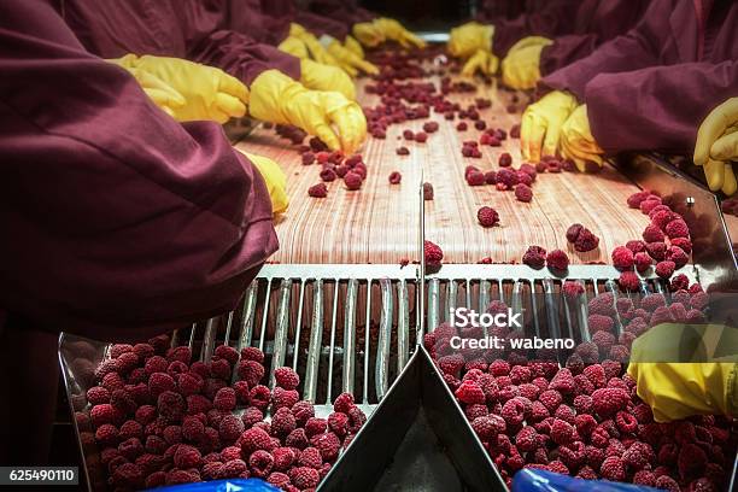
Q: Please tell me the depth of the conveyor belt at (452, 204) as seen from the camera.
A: about 47.3 inches
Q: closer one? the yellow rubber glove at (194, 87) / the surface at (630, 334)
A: the surface at (630, 334)
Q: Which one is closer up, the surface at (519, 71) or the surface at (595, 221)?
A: the surface at (595, 221)
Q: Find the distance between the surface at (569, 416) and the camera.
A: about 37.2 inches
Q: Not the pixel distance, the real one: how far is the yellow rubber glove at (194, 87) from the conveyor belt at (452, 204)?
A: about 15.6 inches
